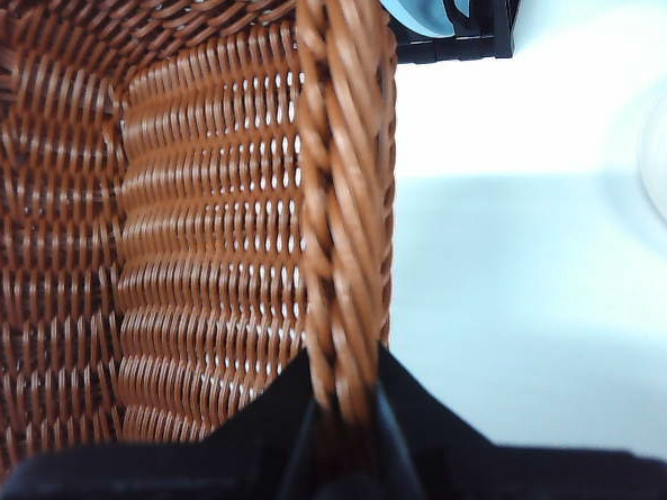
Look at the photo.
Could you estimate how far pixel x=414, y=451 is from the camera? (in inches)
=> 3.0 inches
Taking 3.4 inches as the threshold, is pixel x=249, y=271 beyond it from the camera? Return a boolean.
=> true
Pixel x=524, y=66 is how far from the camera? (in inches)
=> 18.7 inches
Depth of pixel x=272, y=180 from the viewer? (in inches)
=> 7.7 inches
